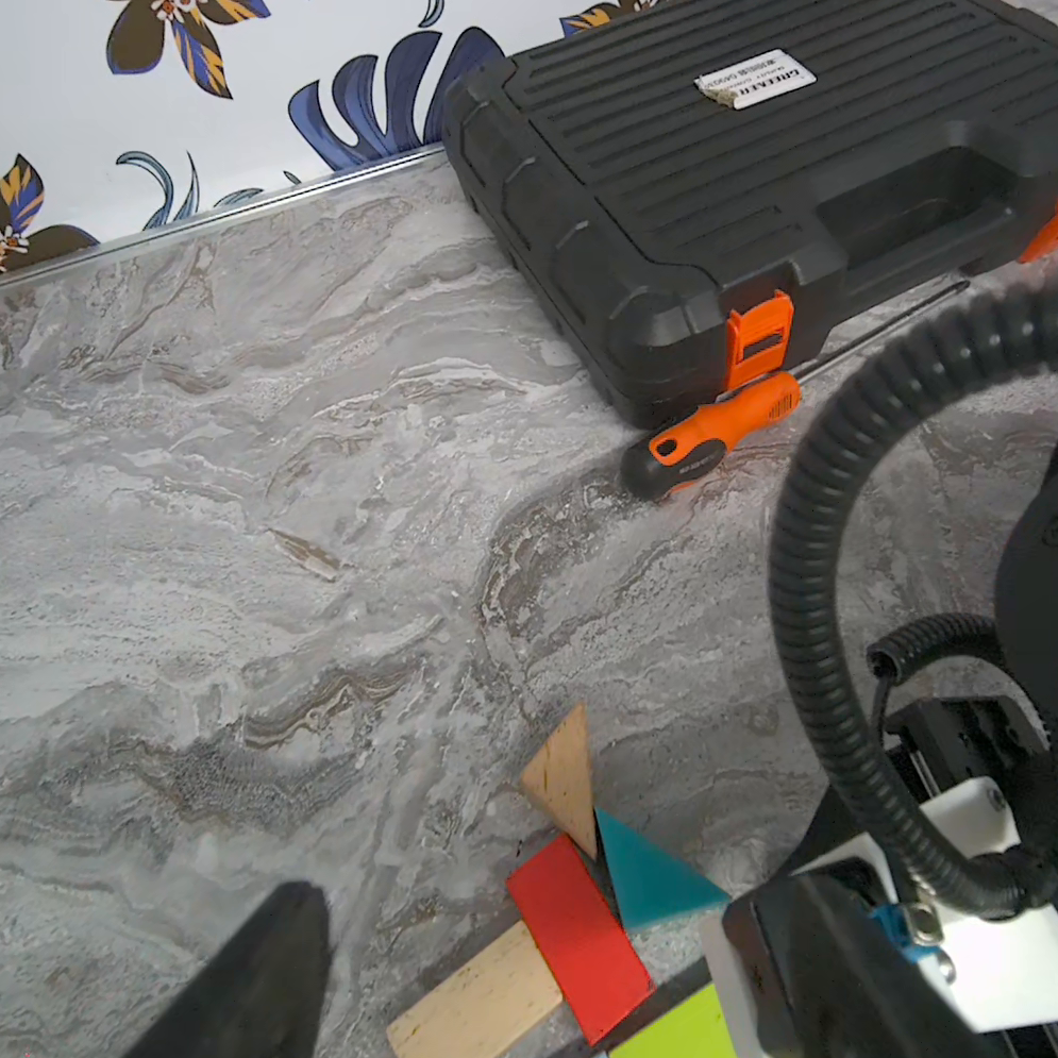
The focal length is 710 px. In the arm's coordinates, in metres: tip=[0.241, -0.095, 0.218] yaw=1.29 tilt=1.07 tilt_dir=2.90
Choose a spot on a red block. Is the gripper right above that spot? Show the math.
Red block: pixel (585, 944)
Spot straight below the gripper: (595, 996)
Error right in the image ≈ -0.003 m
Error up in the image ≈ 0.015 m
Image right, in the arm's axes = (cos(yaw), sin(yaw)) = (cos(1.29), sin(1.29)) = (0.277, 0.961)
Image up, in the arm's axes = (-sin(yaw), cos(yaw)) = (-0.961, 0.277)
Move = error right * image right + error up * image up = -0.003 * (0.277, 0.961) + 0.015 * (-0.961, 0.277) = (-0.015, 0.001) m
Goal = tip + move = (0.241, -0.095) + (-0.015, 0.001) = (0.226, -0.094) m
Length of the move = sqrt((-0.015)^2 + 0.001^2) = 0.015 m
Lined up (within 0.02 m)? 0.015 < 0.02, so yes
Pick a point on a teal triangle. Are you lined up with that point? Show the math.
Teal triangle: pixel (655, 883)
Spot straight below the gripper: (595, 996)
Error right in the image ≈ 0.024 m
Error up in the image ≈ 0.034 m
Image right, in the arm's axes = (cos(yaw), sin(yaw)) = (cos(1.29), sin(1.29)) = (0.277, 0.961)
Image up, in the arm's axes = (-sin(yaw), cos(yaw)) = (-0.961, 0.277)
Move = error right * image right + error up * image up = 0.024 * (0.277, 0.961) + 0.034 * (-0.961, 0.277) = (-0.026, 0.032) m
Goal = tip + move = (0.241, -0.095) + (-0.026, 0.032) = (0.215, -0.063) m
Length of the move = sqrt((-0.026)^2 + 0.032^2) = 0.041 m
Lined up (within 0.02 m)? 0.041 >= 0.02, so no
